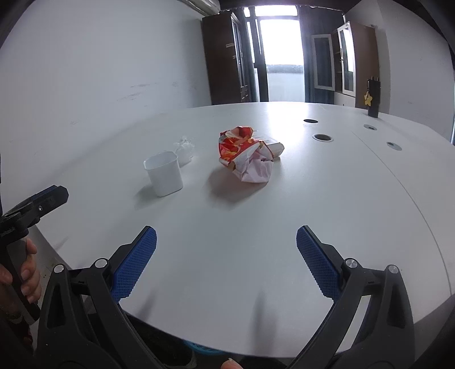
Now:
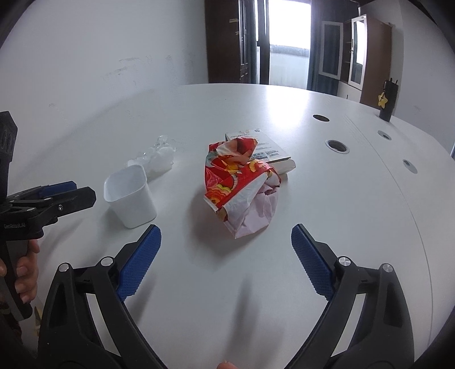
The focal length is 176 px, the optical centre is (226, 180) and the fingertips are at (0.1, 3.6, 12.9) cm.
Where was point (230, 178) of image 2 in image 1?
[235, 148]
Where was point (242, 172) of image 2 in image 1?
[243, 144]
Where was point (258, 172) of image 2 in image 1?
[253, 142]
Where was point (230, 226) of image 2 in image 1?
[237, 171]
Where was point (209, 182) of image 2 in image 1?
[222, 152]
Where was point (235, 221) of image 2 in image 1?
[240, 167]
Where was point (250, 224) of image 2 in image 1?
[252, 176]
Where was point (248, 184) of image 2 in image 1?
[247, 148]
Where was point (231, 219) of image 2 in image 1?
[238, 166]
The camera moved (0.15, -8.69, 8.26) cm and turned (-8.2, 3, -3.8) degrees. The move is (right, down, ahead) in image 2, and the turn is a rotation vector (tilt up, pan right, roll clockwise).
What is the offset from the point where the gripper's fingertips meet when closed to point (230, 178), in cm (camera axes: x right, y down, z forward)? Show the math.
In image 1: (235, 148)
Lens distortion: small
Without the rotation = (235, 148) rotated by (8.2, -3, 3.8) degrees = (229, 122)
Shift in y = 122 - 178 = -56 px
Pixels from centre = 122 - 180 = -58 px
Depth = (focal length * move down - pixels from centre * move ahead) / shift = (176 * (-8.69) - (-58) * 8.26) / (-56) = (-1529.44 - (-479.08)) / (-56) = -1050.36 / (-56) = 18.8 cm
Right of the camera = (x - centre x) * depth / focal length = (230 - 226) * 18.8 / 176 = 0.4 cm
Down from the camera = (y - centre y) * depth / focal length = (178 - 180) * 18.8 / 176 = -0.2 cm
From the fingertips = (right, down, depth) - fingertips = (0.4, -0.2, 18.8) - (0.1, 3.6, 12.9) = (0.3, -3.8, 5.9) cm
Would the fingertips close on that exact spot? no
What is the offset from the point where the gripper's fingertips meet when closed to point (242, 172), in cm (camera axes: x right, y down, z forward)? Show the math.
In image 1: (243, 144)
Lens distortion: small
Without the rotation = (243, 144) rotated by (8.2, -3, 3.8) degrees = (238, 118)
Shift in y = 118 - 172 = -54 px
Pixels from centre = 118 - 180 = -62 px
Depth = (focal length * move down - pixels from centre * move ahead) / shift = (176 * (-8.69) - (-62) * 8.26) / (-54) = (-1529.44 - (-512.12)) / (-54) = -1017.32 / (-54) = 18.8 cm
Right of the camera = (x - centre x) * depth / focal length = (242 - 226) * 18.8 / 176 = 1.7 cm
Down from the camera = (y - centre y) * depth / focal length = (172 - 180) * 18.8 / 176 = -0.9 cm
From the fingertips = (right, down, depth) - fingertips = (1.7, -0.9, 18.8) - (0.1, 3.6, 12.9) = (1.6, -4.5, 5.9) cm
Would the fingertips close on that exact spot? no
